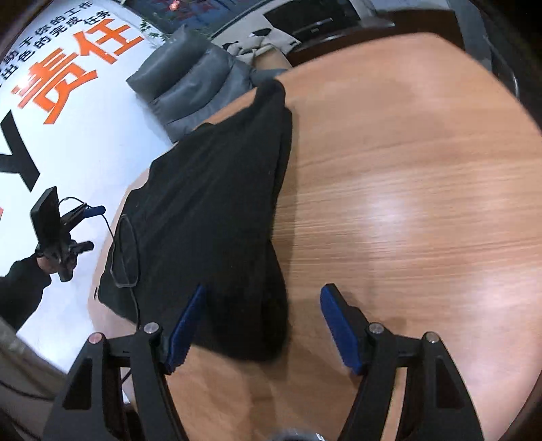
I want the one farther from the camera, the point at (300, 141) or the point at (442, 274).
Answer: The point at (300, 141), it's more distant.
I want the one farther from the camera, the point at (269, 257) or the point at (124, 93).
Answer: The point at (124, 93), it's more distant.
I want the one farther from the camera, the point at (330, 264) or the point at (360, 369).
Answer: The point at (330, 264), it's more distant.
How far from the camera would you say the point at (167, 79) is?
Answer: It's about 807 millimeters away.
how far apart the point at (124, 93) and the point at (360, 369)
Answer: Around 1565 millimeters, point to point.
